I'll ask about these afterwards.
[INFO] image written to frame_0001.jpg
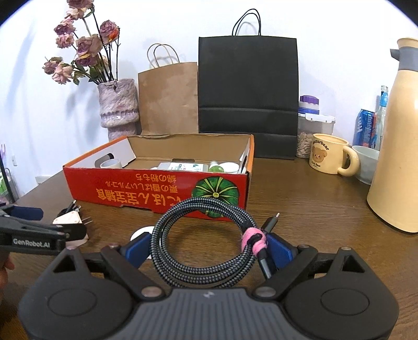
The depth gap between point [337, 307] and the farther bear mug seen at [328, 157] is 337 mm.
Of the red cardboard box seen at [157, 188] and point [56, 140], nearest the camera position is the red cardboard box seen at [157, 188].
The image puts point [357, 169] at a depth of 332 mm.
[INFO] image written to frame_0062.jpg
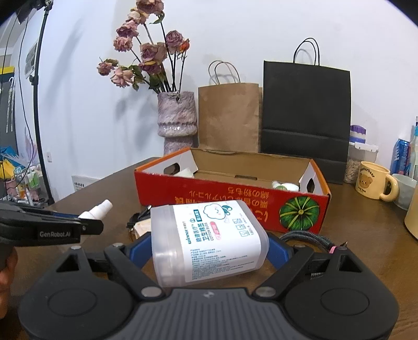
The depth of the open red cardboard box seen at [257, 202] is 273 mm.
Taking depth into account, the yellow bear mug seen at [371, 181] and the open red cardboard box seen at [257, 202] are 355 mm apart.
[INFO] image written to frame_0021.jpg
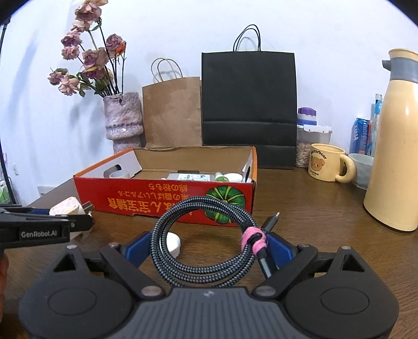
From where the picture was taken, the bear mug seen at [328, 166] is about 404 mm away.
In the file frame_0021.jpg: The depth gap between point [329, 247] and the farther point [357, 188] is 155 mm.
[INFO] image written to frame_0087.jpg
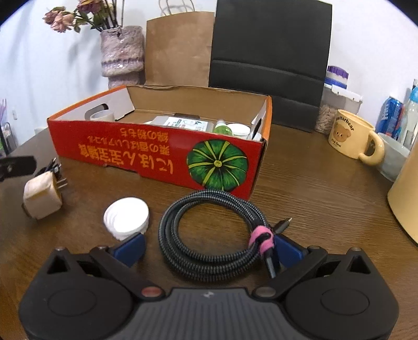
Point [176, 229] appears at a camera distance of 163 mm.
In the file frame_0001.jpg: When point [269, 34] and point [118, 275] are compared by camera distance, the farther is point [269, 34].
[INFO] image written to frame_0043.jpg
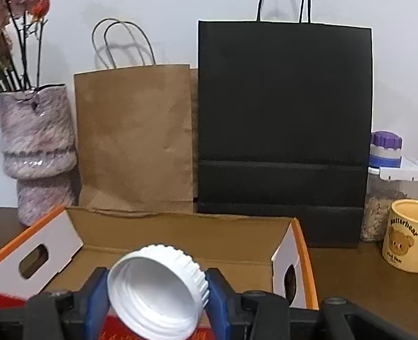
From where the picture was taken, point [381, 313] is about 383 mm away.
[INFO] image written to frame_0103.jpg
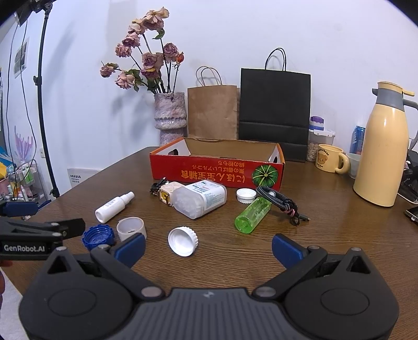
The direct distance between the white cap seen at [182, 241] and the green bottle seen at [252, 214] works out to 117 mm.
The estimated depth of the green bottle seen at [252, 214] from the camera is 301 mm.
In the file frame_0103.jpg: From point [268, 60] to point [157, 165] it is 602 mm.
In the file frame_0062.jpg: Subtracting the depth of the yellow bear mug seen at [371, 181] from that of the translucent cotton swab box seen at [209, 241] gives -246 mm.
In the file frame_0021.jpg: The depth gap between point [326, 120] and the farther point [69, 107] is 143 mm.
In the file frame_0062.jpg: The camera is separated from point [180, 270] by 108 mm.
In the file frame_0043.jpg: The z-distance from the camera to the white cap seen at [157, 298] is 133 mm.
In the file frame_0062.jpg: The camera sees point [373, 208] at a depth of 326 mm.
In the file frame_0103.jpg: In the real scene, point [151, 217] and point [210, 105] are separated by 538 mm, point to point.
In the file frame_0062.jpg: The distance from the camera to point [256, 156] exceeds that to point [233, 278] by 276 mm.
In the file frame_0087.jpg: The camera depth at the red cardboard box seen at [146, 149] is 195 mm.
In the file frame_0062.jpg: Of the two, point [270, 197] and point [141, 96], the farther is point [141, 96].
